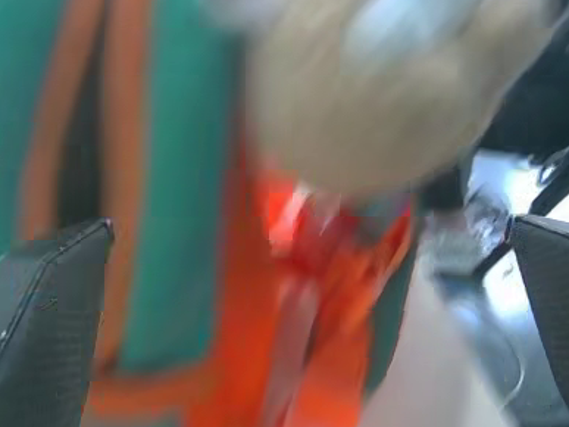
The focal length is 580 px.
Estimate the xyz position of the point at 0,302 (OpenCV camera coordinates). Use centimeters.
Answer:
(-3.3, 1.1, 6.6)

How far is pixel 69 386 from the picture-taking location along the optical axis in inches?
3.13

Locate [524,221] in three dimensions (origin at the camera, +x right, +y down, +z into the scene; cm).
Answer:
(4.2, 0.1, 10.5)

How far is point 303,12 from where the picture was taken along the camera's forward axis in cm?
11.1

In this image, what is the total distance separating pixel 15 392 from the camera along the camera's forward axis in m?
0.06

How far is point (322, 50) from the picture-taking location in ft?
0.36

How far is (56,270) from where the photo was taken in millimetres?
74

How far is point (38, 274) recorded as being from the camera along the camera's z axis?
0.07 m

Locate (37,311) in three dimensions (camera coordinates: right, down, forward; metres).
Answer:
(-0.029, 0.012, 0.067)

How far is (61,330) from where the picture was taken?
7.5cm

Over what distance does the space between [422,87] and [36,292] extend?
3.13 inches

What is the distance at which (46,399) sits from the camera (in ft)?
0.23

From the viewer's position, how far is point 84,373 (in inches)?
3.45
